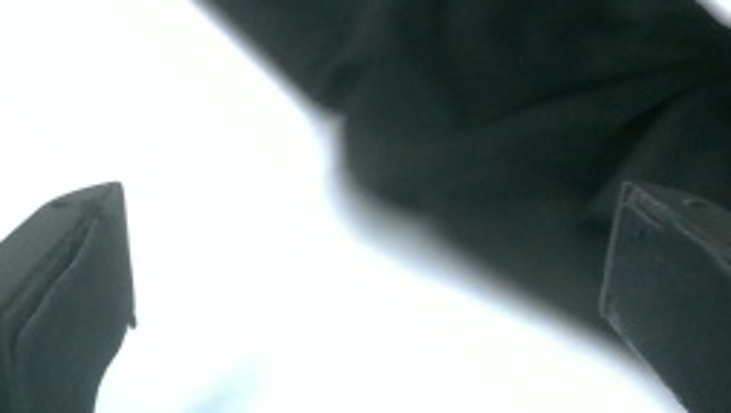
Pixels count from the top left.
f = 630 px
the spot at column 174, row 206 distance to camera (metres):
0.182
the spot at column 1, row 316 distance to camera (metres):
0.062
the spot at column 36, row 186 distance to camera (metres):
0.172
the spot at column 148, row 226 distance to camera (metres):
0.176
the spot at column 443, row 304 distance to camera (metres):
0.191
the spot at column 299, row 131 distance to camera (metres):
0.213
